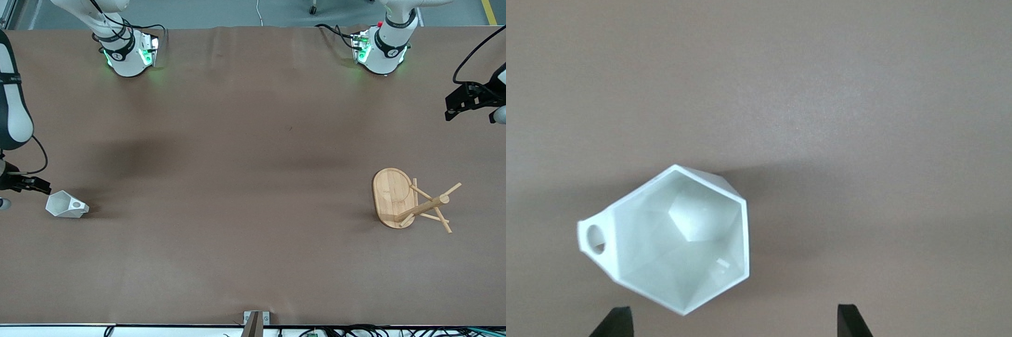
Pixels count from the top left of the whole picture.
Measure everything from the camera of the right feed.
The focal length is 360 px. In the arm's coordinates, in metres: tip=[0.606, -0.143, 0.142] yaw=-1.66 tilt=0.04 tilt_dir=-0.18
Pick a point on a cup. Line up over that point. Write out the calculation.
Cup: pixel (683, 242)
Going straight down, the gripper lands at: (744, 240)
Gap right in the image ≈ -0.049 m
Gap up in the image ≈ 0.003 m
Image right, in the arm's axes = (cos(yaw), sin(yaw)) = (cos(-1.66), sin(-1.66)) = (-0.089, -0.996)
Image up, in the arm's axes = (-sin(yaw), cos(yaw)) = (0.996, -0.089)
Move = gap right × image right + gap up × image up = -0.049 × (-0.089, -0.996) + 0.003 × (0.996, -0.089) = (0.007, 0.049) m
Target = tip + move = (0.606, -0.143) + (0.007, 0.049) = (0.613, -0.094) m
Distance to move = √(0.007² + 0.049²) = 0.049 m
Lined up already (within 0.02 m)? 0.049 ≥ 0.02, so no
